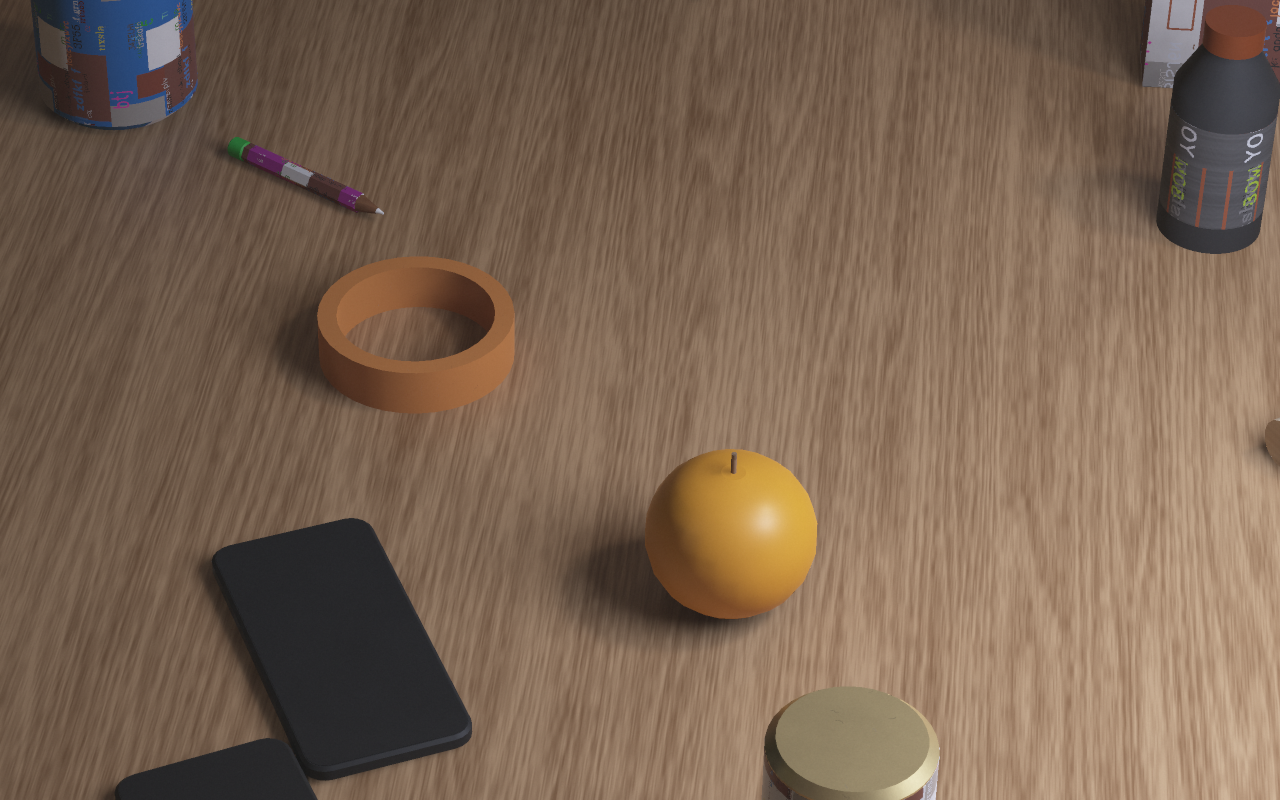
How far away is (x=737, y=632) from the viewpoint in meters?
1.586

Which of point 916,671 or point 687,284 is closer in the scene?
point 916,671

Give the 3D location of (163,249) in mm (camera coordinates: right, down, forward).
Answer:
(-239, -75, 1808)

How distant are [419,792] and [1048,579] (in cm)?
31.0

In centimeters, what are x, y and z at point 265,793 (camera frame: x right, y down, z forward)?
(-15.5, 16.3, 148.9)

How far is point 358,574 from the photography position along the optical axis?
160.0cm

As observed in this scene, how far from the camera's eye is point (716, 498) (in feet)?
5.095

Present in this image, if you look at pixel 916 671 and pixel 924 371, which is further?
pixel 924 371

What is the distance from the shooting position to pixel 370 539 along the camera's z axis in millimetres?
1619

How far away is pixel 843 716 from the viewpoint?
1365mm

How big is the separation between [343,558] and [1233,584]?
0.399 m

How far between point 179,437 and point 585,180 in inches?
11.31

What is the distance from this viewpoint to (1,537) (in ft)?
5.344

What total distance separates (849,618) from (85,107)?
53.7 cm

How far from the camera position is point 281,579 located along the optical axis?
1597 mm

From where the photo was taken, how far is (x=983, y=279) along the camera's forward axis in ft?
5.902

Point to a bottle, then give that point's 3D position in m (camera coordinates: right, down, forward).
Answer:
[1220,137], at (0.286, -0.129, 1.777)

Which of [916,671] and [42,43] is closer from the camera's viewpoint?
[916,671]
